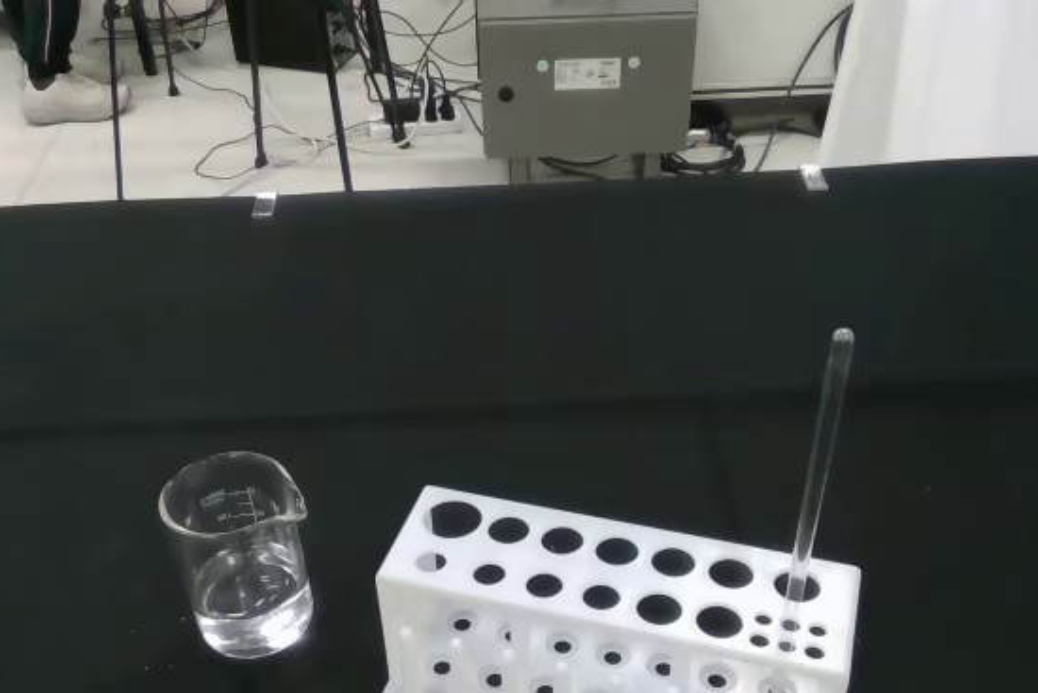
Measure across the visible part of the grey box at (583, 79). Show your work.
Physical span ≈ 42.9 cm
Opposite edges: (482, 79), (691, 79)
Span in pixels = 691 - 482 = 209 px
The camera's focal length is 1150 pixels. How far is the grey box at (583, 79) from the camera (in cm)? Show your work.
Distance from the camera = focal length * physical span / span in pixels = 1150 * 42.9 / 209 = 236.1 cm
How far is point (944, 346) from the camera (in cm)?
85.1
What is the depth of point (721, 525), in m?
0.71
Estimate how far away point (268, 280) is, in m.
0.95
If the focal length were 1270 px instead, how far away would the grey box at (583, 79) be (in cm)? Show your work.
Distance from the camera = focal length * physical span / span in pixels = 1270 * 42.9 / 209 = 260.7 cm
